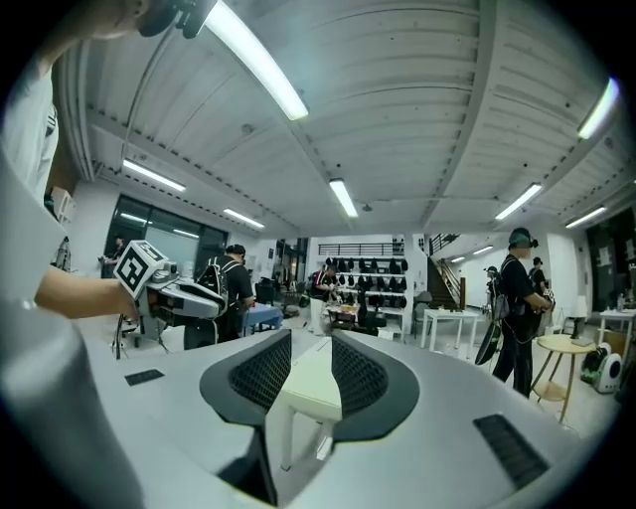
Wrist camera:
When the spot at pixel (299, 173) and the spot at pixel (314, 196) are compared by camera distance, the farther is the spot at pixel (314, 196).
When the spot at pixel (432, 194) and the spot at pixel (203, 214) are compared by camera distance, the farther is the spot at pixel (203, 214).
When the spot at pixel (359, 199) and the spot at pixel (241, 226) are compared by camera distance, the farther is the spot at pixel (241, 226).
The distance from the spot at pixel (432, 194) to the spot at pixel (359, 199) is 1.48 meters.
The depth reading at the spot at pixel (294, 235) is 5.13 meters.
